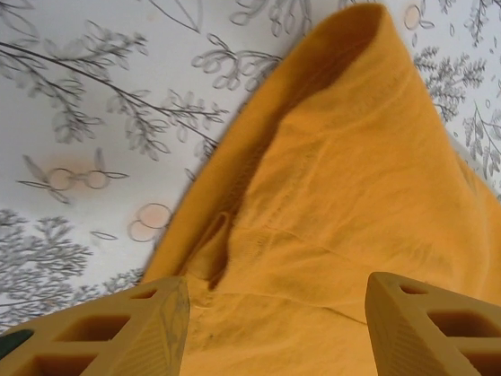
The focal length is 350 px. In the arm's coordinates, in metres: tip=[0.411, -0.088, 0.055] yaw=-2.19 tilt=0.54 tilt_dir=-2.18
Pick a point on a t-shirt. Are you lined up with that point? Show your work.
T-shirt: at (346, 169)
Where the gripper would land: (218, 220)
Gap right in the picture ≈ 0.052 m
Gap up in the picture ≈ 0.008 m
Picture right, in the arm's axes = (cos(yaw), sin(yaw)) = (cos(-2.19), sin(-2.19)) = (-0.580, -0.814)
Picture up, in the arm's axes = (-sin(yaw), cos(yaw)) = (0.814, -0.580)
Move = gap right × picture right + gap up × picture up = 0.052 × (-0.580, -0.814) + 0.008 × (0.814, -0.580) = (-0.024, -0.047) m
New position = tip + move = (0.411, -0.088) + (-0.024, -0.047) = (0.387, -0.135) m
Distance to move = √((-0.024)² + (-0.047)²) = 0.053 m
Lined up (within 0.02 m)? 0.053 ≥ 0.02, so no
